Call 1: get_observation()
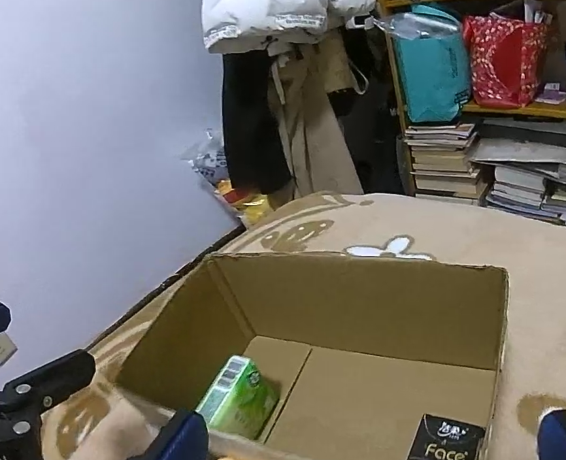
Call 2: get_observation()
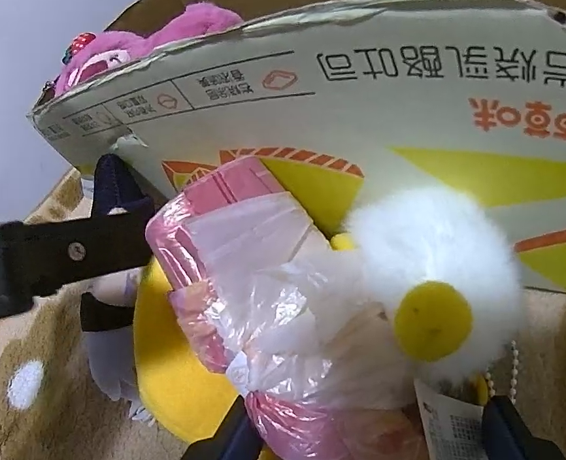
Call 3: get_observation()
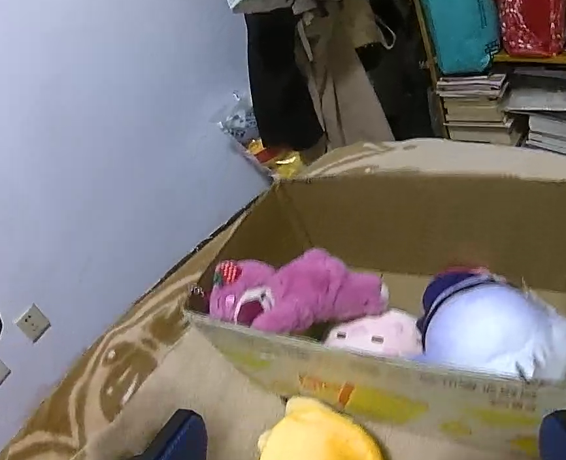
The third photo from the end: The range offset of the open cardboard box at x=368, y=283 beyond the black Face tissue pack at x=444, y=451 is 6.8 centimetres.
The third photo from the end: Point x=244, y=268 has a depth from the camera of 33.8 centimetres.
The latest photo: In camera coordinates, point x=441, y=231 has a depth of 27.9 centimetres.
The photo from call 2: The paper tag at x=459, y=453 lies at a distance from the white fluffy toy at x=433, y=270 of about 5.1 centimetres.
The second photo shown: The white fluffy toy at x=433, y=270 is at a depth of 9.5 centimetres.
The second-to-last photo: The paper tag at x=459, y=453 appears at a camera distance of 8.8 centimetres.
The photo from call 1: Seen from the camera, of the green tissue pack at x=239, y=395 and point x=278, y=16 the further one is point x=278, y=16.
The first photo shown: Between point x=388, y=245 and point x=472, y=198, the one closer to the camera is point x=388, y=245.
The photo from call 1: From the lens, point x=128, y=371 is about 26.8 centimetres away.
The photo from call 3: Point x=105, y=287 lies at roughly 120.2 centimetres from the camera.
